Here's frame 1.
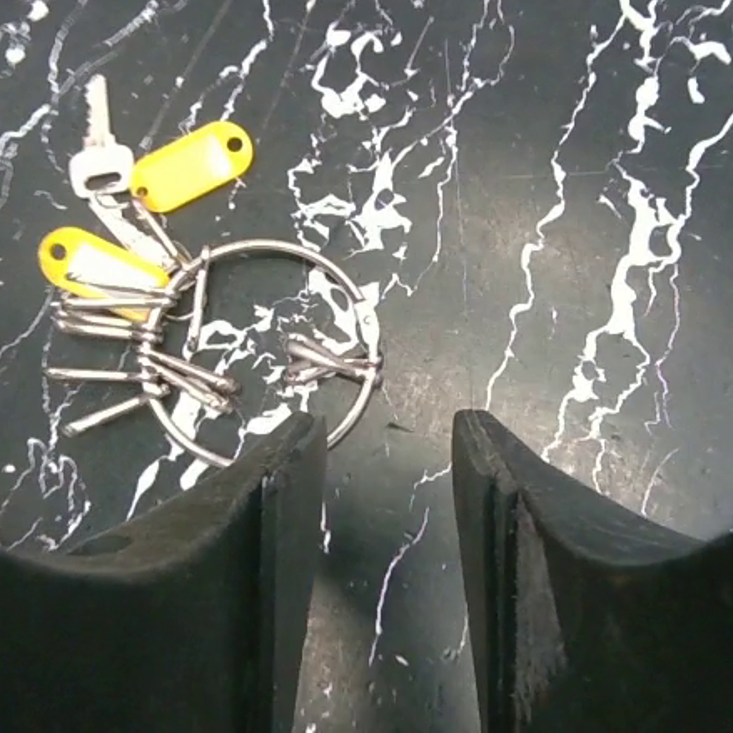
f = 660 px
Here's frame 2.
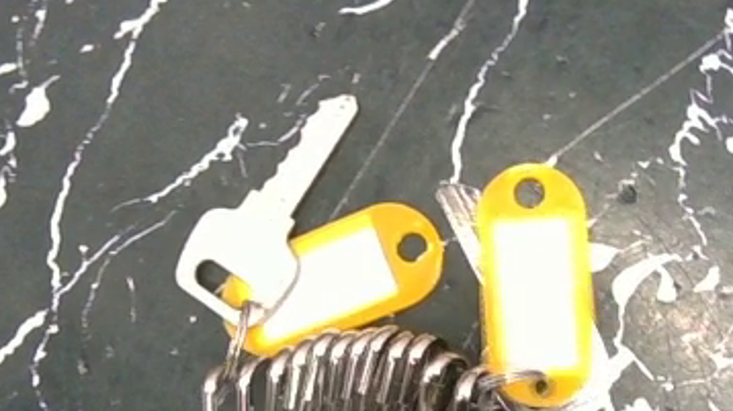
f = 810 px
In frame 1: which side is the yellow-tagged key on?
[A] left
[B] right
A
